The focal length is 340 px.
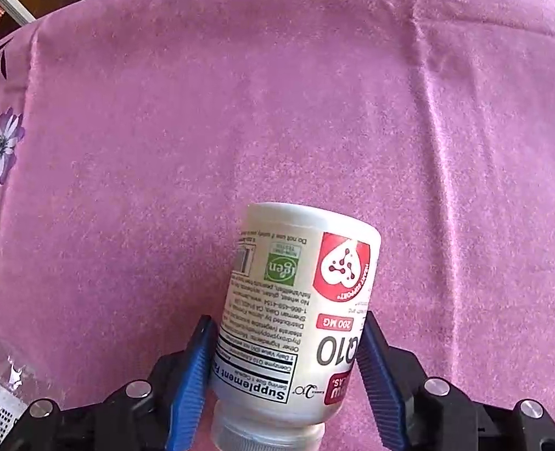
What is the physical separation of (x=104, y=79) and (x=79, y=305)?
13.0cm

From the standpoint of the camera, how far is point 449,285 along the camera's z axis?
4.93 inches

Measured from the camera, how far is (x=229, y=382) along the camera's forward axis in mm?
93

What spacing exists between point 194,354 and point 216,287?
1.90 inches

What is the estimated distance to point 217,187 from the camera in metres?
0.147

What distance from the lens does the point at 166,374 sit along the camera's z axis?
8.2 centimetres

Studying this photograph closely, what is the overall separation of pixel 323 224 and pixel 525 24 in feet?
0.608

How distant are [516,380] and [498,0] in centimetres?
20.6

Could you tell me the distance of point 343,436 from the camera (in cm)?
11.7

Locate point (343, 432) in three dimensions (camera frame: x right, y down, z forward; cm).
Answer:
(2.7, 8.4, 11.8)

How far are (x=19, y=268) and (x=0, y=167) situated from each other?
3.18 inches

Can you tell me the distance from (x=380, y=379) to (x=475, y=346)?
0.212 ft

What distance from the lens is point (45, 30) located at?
0.169 metres

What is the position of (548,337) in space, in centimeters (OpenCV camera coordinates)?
(12.6, 5.0, 11.2)

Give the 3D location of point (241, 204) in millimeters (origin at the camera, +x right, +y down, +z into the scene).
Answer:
(-15, -9, 144)

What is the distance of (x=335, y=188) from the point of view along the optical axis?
0.460 ft

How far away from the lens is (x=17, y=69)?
17.7 centimetres

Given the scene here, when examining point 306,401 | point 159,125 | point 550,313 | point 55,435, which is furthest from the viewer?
point 159,125

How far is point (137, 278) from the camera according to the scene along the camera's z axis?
0.469ft

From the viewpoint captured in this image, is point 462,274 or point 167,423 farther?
point 462,274

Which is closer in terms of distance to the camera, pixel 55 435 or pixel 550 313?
pixel 55 435

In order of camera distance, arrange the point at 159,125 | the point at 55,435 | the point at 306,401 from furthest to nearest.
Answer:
the point at 159,125, the point at 306,401, the point at 55,435
